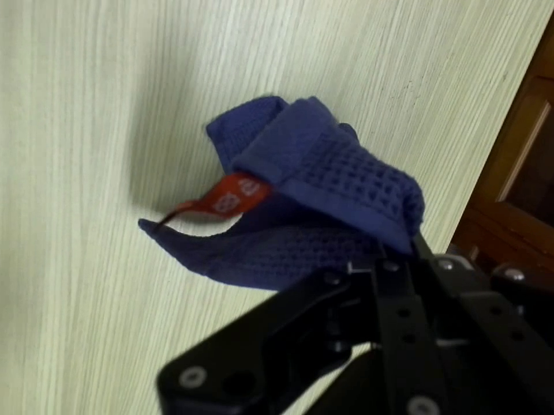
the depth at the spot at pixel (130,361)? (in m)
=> I'd estimate 0.43 m.
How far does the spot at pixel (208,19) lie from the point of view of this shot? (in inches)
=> About 13 in.
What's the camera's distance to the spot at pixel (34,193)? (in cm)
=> It's 33 cm away.
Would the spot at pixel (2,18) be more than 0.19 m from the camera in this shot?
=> yes
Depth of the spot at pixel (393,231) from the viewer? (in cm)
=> It's 14 cm away.
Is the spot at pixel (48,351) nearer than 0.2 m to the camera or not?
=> no
